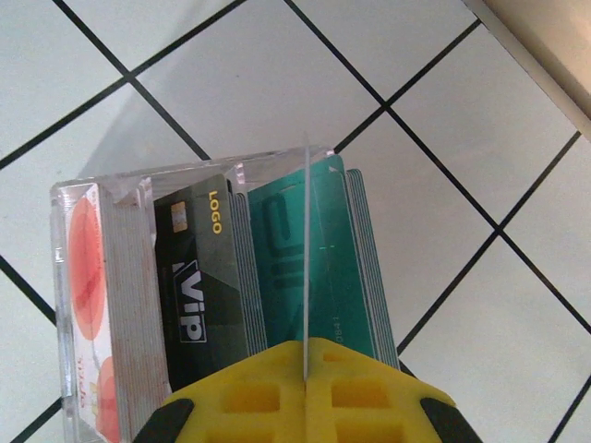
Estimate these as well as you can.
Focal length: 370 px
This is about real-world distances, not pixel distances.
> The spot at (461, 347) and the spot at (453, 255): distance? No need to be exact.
Approx. 51 mm.
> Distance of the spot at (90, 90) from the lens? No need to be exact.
Approx. 180 mm.
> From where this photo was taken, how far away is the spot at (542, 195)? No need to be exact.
Approx. 227 mm.
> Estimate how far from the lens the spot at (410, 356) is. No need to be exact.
Approx. 193 mm.
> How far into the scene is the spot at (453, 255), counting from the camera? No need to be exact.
Approx. 207 mm.
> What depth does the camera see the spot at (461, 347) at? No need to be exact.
Approx. 199 mm.
